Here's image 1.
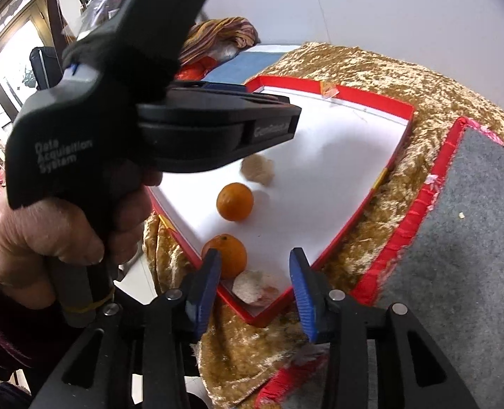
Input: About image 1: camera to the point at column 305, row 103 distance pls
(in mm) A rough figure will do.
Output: 275 millimetres, roughly.
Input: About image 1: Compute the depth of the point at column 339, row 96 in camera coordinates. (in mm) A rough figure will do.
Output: 243 millimetres from the camera.
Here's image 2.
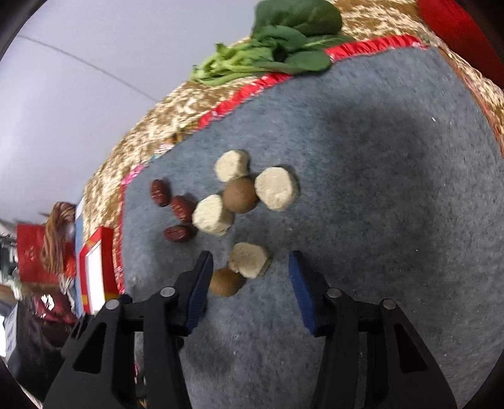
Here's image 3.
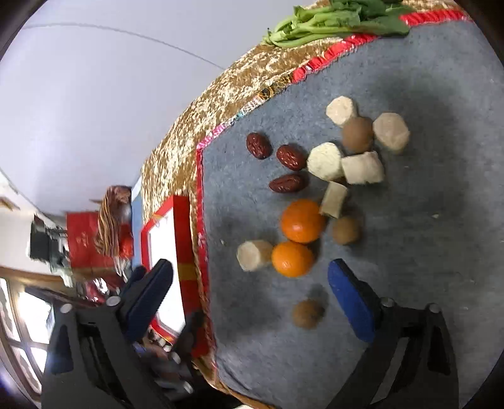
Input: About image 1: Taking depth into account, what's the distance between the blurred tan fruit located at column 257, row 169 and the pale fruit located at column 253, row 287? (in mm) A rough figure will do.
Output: Best guess: 122 millimetres.
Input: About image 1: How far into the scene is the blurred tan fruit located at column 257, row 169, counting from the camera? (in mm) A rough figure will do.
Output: Depth: 219 millimetres.
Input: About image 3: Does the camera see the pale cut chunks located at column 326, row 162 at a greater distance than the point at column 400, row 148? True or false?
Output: true
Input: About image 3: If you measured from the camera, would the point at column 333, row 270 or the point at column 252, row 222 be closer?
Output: The point at column 333, row 270 is in front.
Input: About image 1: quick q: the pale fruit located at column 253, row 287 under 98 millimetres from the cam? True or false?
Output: false
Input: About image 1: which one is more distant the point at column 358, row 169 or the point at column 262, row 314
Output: The point at column 358, row 169 is the more distant one.
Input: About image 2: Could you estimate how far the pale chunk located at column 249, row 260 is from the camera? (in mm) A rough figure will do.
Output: About 120 millimetres.
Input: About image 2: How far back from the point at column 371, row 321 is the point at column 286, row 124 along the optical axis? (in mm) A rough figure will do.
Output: The point at column 286, row 124 is farther by 70 millimetres.
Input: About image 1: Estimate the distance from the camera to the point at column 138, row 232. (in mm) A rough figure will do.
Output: Depth: 104 millimetres.
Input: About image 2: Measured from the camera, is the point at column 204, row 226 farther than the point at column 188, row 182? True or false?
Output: false
